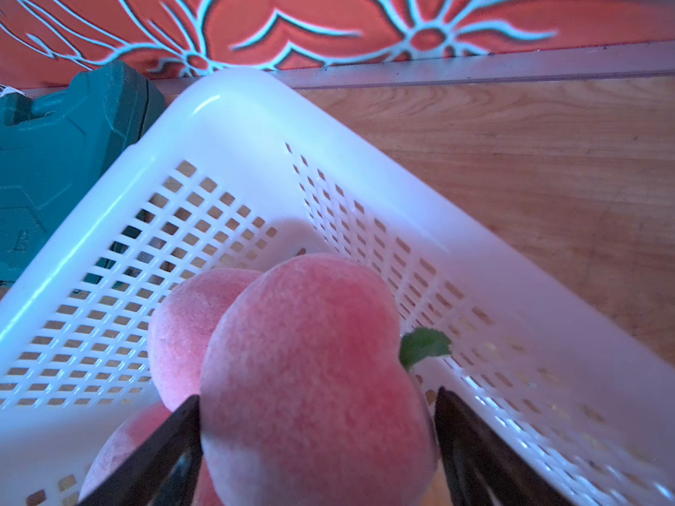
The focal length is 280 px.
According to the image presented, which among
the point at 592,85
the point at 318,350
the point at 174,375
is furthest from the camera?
the point at 592,85

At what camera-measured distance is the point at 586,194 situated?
0.170 m

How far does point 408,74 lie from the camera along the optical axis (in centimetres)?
23.3

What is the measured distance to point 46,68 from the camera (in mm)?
361

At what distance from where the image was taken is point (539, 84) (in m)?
0.190

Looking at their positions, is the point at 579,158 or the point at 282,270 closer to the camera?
the point at 282,270

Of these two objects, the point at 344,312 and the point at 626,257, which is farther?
the point at 626,257

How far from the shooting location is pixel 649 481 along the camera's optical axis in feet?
0.256

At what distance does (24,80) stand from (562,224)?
692 mm

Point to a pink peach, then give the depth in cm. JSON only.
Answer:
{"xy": [310, 350], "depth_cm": 7.1}

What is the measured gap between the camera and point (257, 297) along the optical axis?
0.081 meters

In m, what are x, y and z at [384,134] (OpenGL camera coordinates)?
(0.035, 0.083, -0.213)

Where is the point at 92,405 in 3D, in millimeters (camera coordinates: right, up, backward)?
(-165, -96, -183)

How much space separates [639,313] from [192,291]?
0.734ft

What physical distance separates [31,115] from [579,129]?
514mm

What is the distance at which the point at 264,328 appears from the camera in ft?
0.245

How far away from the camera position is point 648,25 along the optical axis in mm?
184

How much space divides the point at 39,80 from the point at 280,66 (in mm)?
414
